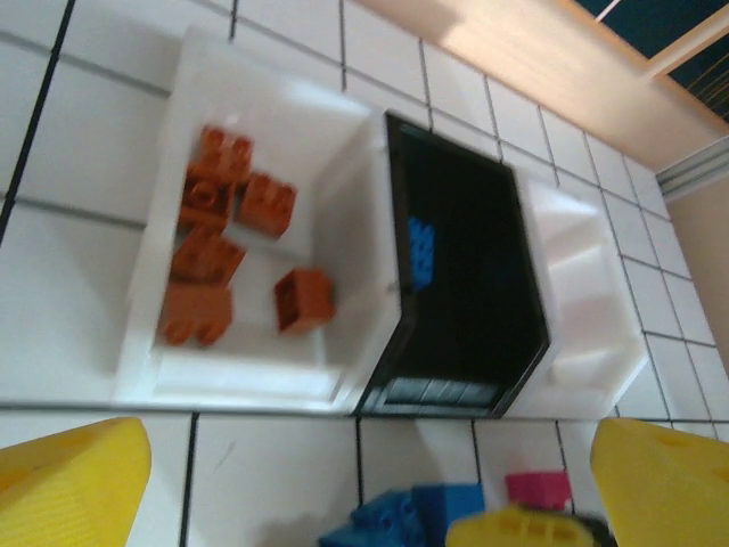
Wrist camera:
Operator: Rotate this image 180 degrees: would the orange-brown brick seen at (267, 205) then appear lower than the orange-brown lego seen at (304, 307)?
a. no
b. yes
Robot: b
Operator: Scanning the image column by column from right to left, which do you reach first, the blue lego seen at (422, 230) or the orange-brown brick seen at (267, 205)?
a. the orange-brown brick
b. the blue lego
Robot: b
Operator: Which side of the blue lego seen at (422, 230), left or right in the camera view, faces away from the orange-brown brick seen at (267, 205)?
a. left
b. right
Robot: b
